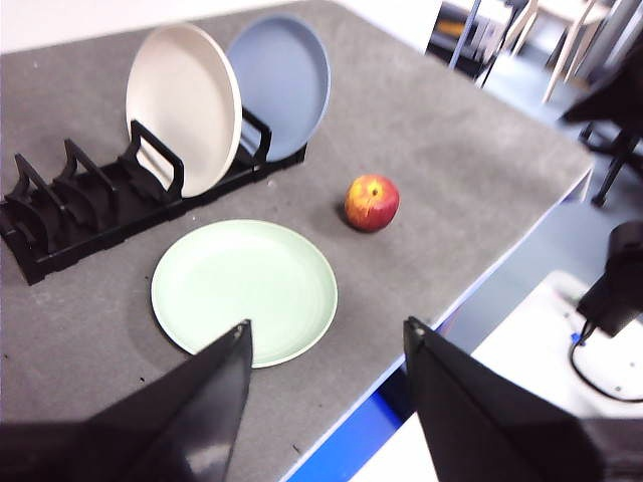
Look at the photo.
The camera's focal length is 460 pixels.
In terms of depth, which comes first from the camera: the blue plate near (281, 80) or the green plate near (245, 290)?
The green plate
Before I do anything, I need to know how wide the red apple is. Answer in inches.
2.9 in
Can you estimate how far the cream-white plate near (183, 105) is from the red apple near (372, 202) (inches)?
10.7 in
Looking at this photo, what's the depth of the cream-white plate near (183, 105) (inches)?
23.1 in
